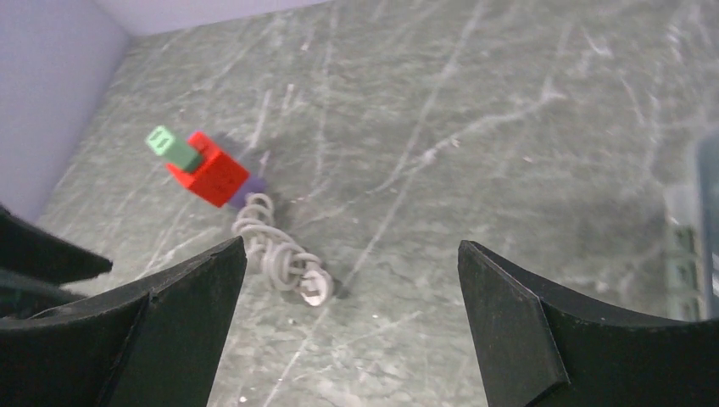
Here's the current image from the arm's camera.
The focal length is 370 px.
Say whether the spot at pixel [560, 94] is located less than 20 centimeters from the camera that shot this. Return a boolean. False
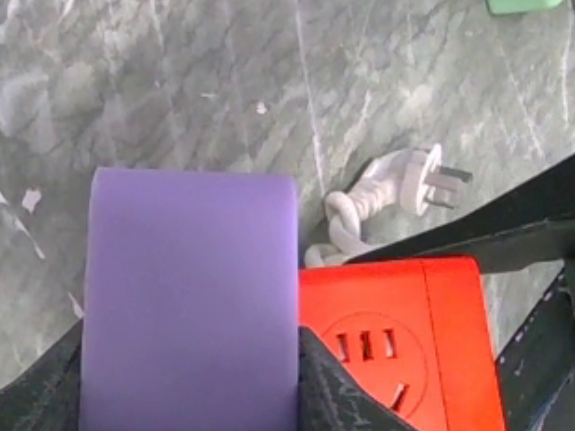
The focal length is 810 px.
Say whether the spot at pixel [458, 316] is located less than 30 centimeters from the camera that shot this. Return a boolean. True
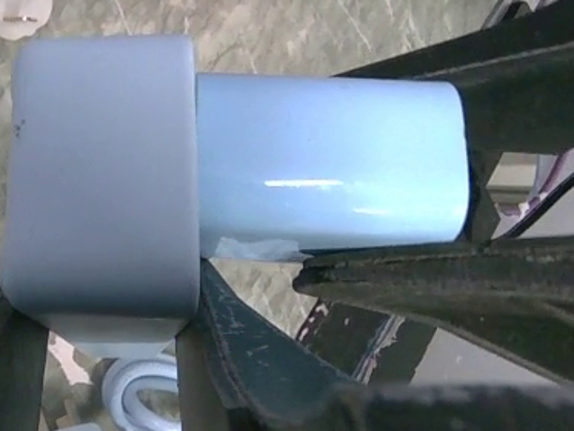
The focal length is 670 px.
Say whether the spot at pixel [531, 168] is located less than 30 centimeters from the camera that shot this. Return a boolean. False
